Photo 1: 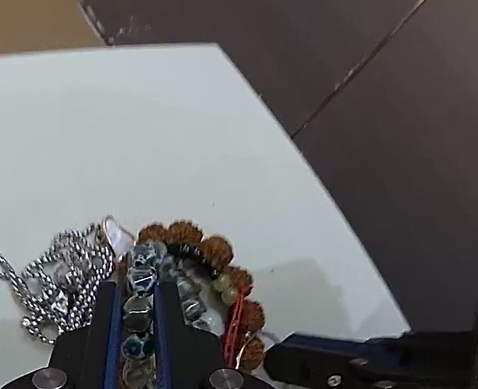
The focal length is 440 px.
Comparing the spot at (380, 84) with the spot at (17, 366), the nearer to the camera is the spot at (17, 366).
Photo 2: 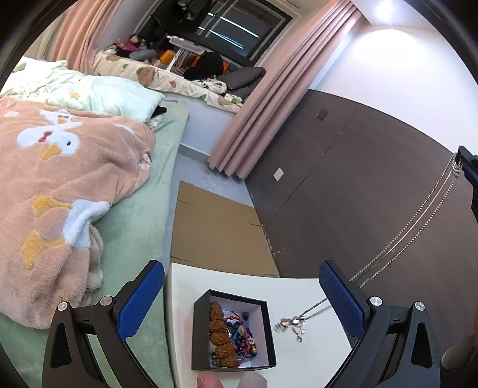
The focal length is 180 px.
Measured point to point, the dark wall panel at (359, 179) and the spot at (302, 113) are 893 millimeters apart.
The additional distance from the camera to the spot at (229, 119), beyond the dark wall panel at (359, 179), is 710 millimeters.
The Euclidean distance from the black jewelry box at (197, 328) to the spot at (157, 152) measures 542 millimeters.
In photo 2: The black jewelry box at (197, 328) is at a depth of 214 millimeters.
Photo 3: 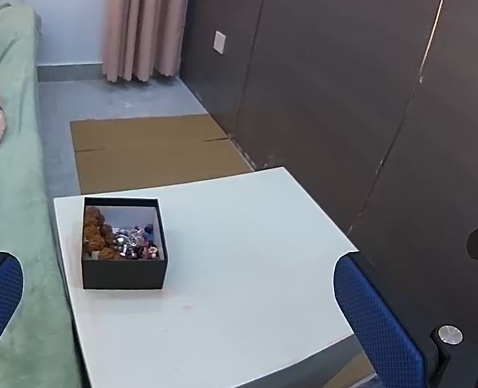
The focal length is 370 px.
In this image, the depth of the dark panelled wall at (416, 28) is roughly 777 millimeters.
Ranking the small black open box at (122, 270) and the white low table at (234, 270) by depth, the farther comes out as the white low table.
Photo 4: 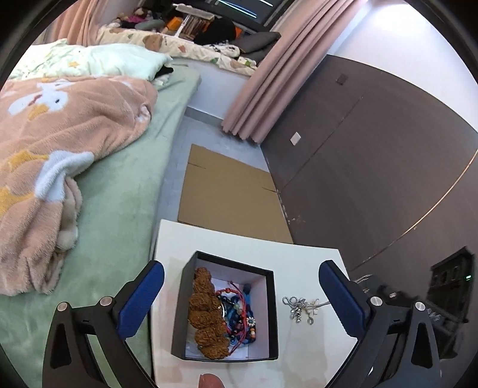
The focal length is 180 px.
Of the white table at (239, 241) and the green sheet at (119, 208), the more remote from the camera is the white table.
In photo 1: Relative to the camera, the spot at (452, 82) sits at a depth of 552 millimeters.
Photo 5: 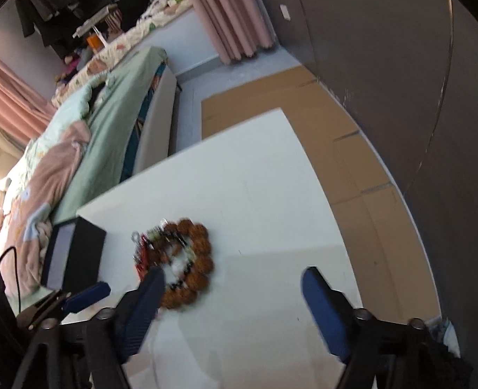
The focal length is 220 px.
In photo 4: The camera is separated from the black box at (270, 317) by 179 millimeters.
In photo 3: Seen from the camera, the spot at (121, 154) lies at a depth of 1418 millimeters.
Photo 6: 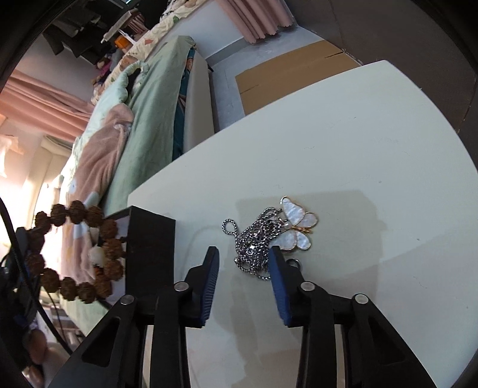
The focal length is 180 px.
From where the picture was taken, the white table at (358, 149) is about 117 millimeters away.
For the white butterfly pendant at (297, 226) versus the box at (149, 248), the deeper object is the box.
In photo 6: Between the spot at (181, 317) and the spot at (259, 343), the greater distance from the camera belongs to the spot at (259, 343).
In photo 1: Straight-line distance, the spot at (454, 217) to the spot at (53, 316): 584 millimeters.
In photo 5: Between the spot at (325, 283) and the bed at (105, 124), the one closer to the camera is the spot at (325, 283).
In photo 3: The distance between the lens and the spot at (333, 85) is 1072 millimeters.
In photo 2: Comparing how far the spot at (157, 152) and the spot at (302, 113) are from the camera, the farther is the spot at (302, 113).
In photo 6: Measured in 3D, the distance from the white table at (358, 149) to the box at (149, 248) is 206 millimeters.
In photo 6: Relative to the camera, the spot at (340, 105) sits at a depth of 133 millimeters.
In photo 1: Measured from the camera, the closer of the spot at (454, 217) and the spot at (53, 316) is the spot at (53, 316).
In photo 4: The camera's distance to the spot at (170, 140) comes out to 436 millimeters.
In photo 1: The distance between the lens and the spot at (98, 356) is 81 millimeters.
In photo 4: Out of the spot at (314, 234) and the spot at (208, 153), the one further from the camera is the spot at (208, 153).
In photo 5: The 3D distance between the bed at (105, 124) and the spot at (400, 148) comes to 935 millimeters.
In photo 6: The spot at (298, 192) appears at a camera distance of 137 millimeters.
